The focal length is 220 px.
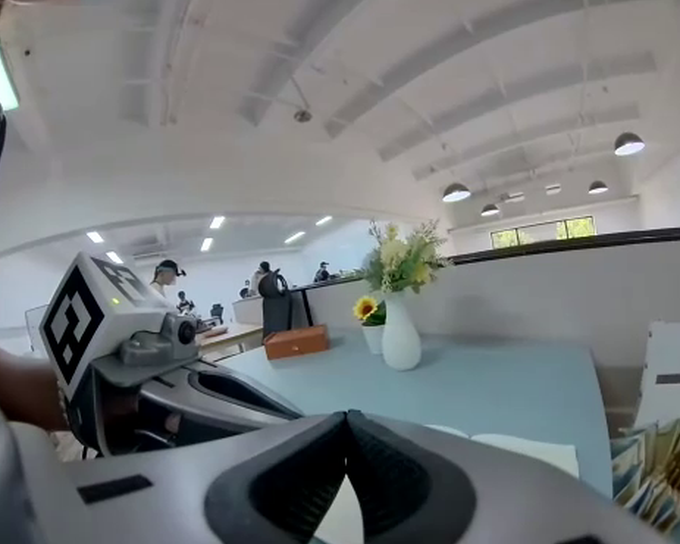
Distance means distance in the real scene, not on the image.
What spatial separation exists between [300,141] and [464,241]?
4574 mm

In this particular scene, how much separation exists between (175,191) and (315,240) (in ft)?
12.081

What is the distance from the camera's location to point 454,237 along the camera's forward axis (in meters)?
5.557

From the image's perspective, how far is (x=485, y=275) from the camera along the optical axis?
58.9cm

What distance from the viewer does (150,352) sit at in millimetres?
111

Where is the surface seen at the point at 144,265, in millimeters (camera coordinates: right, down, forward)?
(-4647, -305, 4392)

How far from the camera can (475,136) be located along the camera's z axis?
3.735 meters

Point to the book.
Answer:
(522,450)

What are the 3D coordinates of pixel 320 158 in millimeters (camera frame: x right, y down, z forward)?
(-338, -1993, 3746)

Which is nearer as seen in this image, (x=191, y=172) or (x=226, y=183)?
(x=191, y=172)

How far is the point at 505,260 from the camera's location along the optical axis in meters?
0.542

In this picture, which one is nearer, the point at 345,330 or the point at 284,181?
the point at 345,330

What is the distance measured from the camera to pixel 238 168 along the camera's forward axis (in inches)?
112.10

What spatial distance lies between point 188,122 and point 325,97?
189.7cm

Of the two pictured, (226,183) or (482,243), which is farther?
(482,243)

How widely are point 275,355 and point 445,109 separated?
4544 millimetres

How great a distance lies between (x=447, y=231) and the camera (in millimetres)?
5677

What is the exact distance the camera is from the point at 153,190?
2.126 metres
